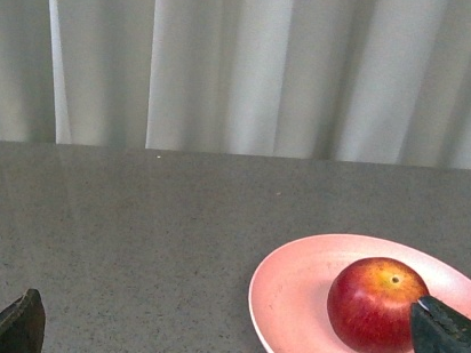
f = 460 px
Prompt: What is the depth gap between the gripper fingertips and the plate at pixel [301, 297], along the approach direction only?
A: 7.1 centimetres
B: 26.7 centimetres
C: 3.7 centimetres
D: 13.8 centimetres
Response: B

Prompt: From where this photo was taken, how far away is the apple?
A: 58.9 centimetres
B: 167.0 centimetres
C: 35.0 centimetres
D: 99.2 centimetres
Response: C

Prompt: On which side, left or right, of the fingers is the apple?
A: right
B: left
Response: A

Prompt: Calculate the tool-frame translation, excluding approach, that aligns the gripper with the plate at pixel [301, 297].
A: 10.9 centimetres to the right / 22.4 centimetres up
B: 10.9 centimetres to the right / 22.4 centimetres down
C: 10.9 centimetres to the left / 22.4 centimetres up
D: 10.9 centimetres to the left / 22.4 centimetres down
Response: B

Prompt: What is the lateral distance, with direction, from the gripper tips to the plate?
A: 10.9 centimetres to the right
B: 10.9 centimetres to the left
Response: A

